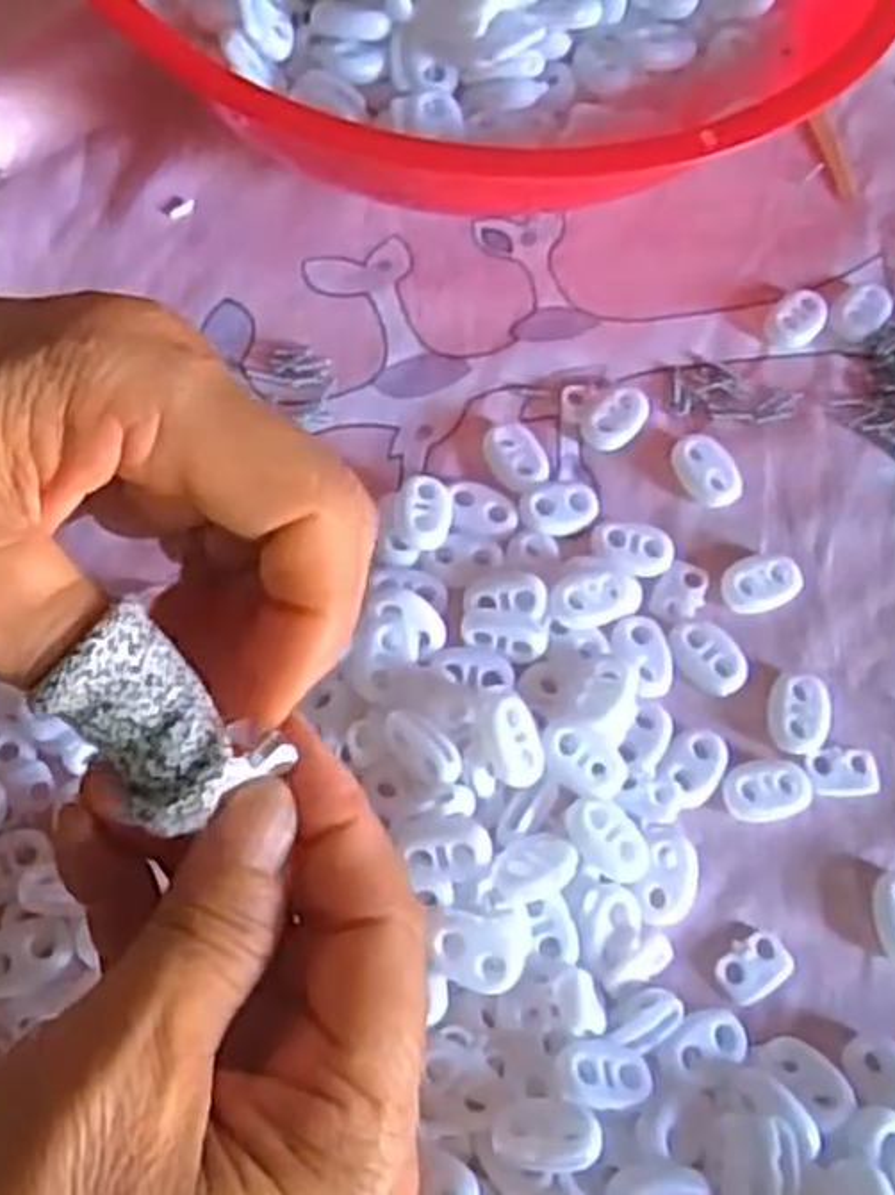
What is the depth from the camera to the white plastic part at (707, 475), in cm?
34.0
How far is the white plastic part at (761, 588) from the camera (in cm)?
32.9
